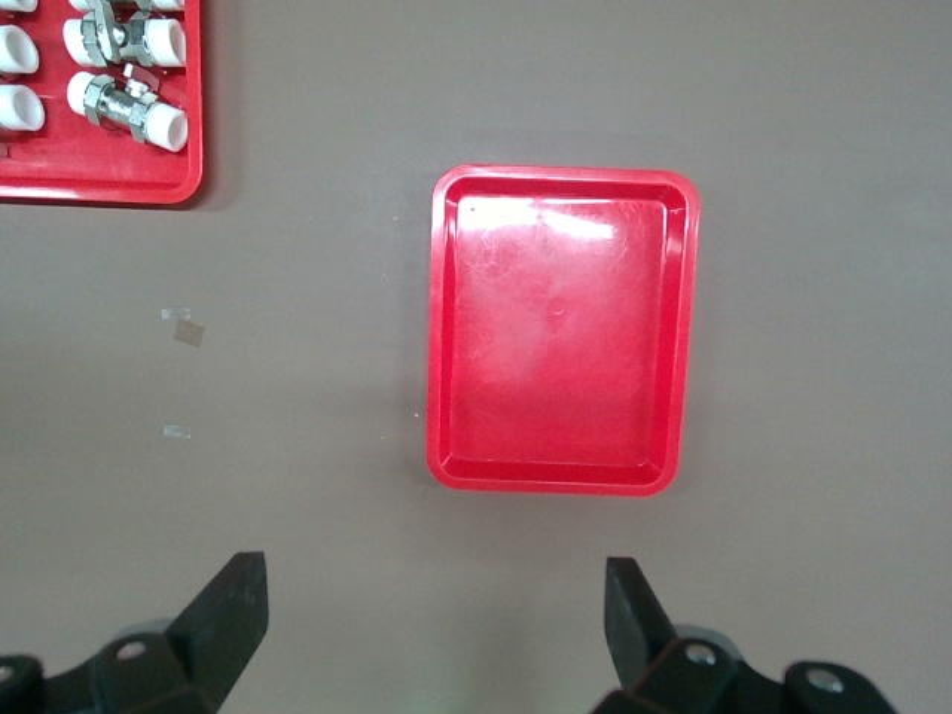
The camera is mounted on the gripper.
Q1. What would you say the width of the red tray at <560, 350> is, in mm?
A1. roughly 261 mm

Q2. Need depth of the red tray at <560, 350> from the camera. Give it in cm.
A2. roughly 61.5 cm

